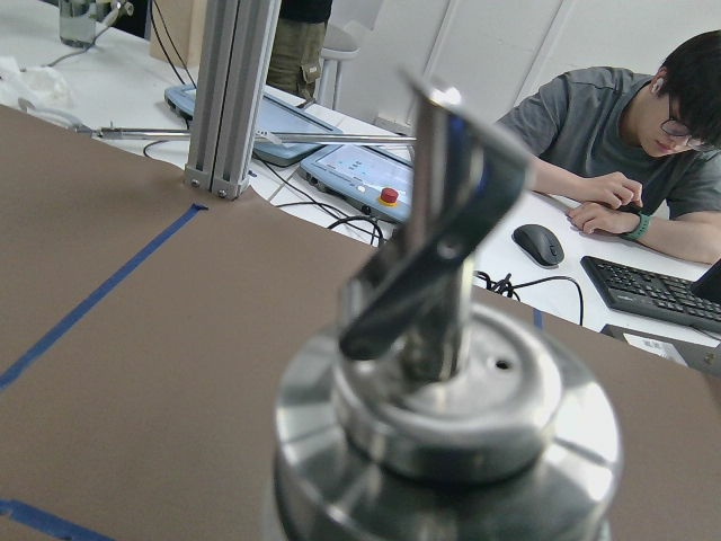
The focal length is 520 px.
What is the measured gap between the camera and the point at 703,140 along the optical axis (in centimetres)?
103.2

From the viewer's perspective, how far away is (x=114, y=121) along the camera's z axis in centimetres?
89.7

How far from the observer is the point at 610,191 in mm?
1086

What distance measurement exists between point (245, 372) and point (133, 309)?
0.109 metres

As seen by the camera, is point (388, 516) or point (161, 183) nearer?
point (388, 516)

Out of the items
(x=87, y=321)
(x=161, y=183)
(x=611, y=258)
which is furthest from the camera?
(x=611, y=258)

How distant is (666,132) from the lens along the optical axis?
1.065 m

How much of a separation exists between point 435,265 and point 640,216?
113.6 centimetres

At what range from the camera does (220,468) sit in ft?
1.123

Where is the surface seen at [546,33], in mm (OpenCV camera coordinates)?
(759, -967, 2136)

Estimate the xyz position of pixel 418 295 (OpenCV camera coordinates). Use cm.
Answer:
(1.5, 0.7, 13.8)

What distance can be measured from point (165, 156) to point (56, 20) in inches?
26.04

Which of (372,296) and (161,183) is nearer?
(372,296)

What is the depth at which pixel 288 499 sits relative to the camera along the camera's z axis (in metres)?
0.148

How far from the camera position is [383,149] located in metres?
1.067

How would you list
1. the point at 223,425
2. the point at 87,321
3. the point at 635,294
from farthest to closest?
the point at 635,294, the point at 87,321, the point at 223,425

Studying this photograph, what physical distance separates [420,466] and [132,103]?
1014 millimetres

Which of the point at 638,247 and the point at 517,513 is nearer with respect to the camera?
the point at 517,513

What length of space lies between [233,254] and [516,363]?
41.0cm

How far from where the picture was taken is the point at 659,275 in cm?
99.4

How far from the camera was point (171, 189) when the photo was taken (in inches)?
22.83

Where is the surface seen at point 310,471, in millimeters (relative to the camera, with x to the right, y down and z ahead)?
(-14, 56, 143)

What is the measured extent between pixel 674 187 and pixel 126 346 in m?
1.264
